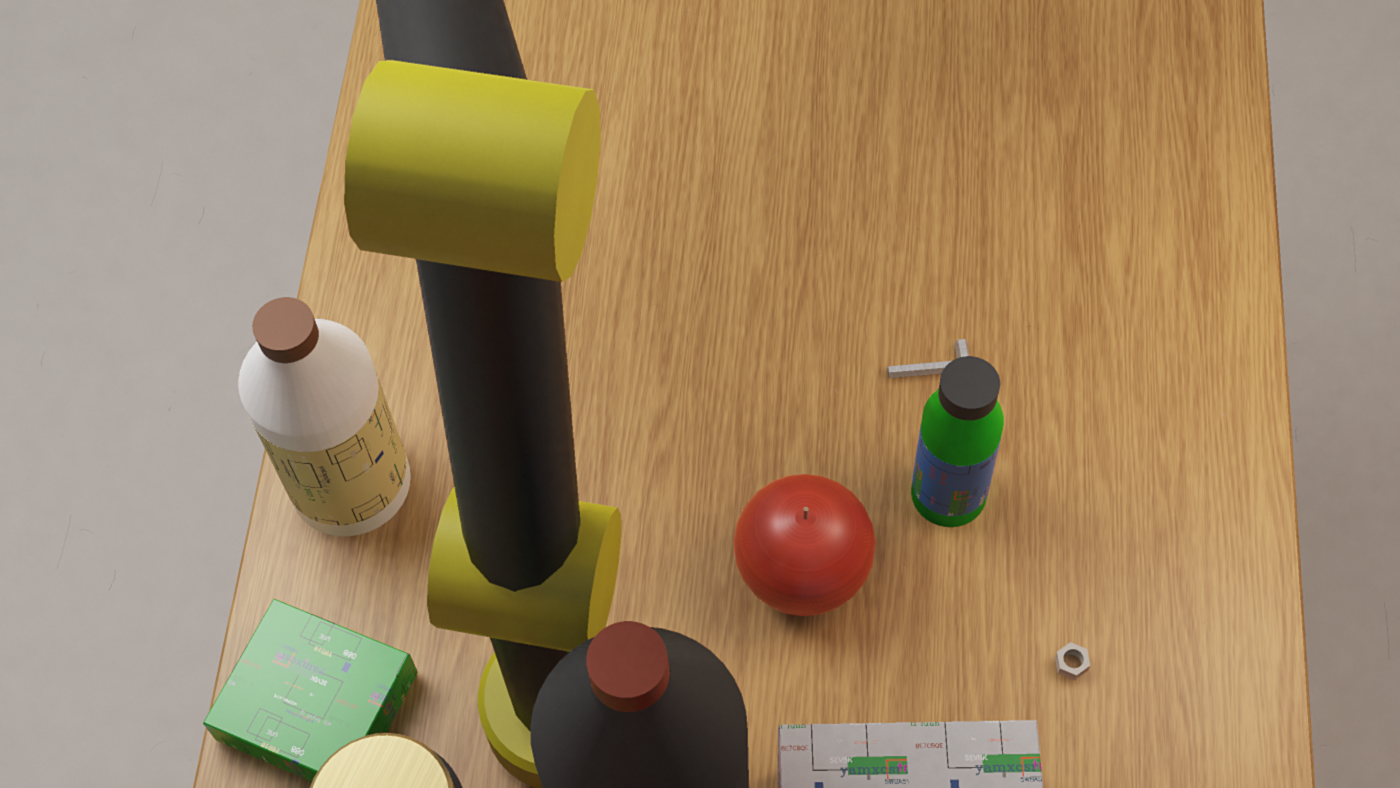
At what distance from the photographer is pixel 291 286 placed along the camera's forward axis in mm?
1935

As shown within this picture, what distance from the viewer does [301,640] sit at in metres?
1.031

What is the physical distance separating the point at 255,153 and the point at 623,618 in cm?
110.0

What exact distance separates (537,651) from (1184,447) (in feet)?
1.368

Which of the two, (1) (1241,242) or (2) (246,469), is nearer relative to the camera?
(1) (1241,242)

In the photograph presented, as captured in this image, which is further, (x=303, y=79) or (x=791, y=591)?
(x=303, y=79)

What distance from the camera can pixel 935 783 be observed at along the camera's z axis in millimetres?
937

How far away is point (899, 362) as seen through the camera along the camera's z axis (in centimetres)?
113.4

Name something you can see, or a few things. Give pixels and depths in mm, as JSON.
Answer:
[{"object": "bottle", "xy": [958, 443], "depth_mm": 1000}, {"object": "nut", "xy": [1076, 652], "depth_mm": 1042}]

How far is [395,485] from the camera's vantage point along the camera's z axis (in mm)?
1078

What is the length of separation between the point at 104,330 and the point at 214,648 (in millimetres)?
364

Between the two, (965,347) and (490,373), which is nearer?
(490,373)

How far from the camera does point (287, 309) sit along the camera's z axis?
957 millimetres

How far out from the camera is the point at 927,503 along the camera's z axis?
1.069 metres

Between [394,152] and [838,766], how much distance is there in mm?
433

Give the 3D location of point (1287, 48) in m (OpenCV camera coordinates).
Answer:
(0.611, -0.360, 2.039)

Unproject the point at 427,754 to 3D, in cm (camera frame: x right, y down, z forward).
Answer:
(-12.7, 16.8, 91.1)

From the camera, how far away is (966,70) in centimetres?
123.2
